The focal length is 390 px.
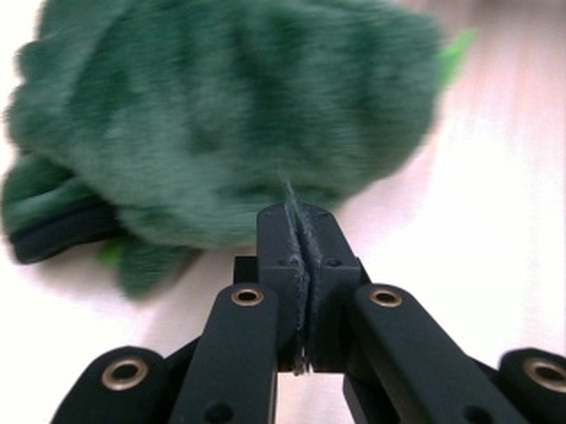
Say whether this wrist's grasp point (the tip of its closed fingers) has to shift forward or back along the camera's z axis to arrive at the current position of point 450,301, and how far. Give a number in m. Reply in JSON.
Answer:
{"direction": "forward", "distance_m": 0.043}

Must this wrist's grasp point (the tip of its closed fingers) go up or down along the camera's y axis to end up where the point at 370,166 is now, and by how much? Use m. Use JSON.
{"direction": "up", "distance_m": 0.022}

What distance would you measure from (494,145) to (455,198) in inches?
1.65

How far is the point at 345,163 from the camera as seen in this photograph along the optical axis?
0.397 feet

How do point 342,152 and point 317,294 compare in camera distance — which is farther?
point 342,152

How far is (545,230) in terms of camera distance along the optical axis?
0.180 metres

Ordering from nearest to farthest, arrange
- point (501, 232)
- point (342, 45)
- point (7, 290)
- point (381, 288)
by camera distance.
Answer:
point (381, 288) < point (342, 45) < point (7, 290) < point (501, 232)

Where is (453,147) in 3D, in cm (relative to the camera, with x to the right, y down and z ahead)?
(8.3, -3.1, 19.2)

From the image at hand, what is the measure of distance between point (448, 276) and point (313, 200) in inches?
3.00

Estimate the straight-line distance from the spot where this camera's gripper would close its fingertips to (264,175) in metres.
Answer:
0.020

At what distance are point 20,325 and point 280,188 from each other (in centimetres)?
10.3

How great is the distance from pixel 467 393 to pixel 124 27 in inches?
4.70

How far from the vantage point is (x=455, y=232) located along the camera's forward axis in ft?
0.562

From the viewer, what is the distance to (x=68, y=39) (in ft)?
0.361

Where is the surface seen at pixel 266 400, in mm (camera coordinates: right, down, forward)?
(-2, 25, 50)

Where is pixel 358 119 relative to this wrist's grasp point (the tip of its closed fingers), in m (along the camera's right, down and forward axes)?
(0.020, -0.035, 0.001)

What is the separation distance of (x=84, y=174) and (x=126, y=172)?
13 millimetres

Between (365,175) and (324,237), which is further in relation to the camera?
(365,175)

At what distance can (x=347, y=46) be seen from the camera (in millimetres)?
109

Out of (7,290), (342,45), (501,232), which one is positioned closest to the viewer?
(342,45)

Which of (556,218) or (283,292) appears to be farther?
(556,218)

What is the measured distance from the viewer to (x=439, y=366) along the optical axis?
57 millimetres

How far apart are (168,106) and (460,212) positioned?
13.3cm

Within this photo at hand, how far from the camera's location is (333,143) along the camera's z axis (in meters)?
0.117

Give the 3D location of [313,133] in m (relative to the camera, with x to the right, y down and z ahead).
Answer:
(0.009, -0.024, 0.116)

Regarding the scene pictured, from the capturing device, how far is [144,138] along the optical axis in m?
0.112

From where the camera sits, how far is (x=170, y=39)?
11.0cm
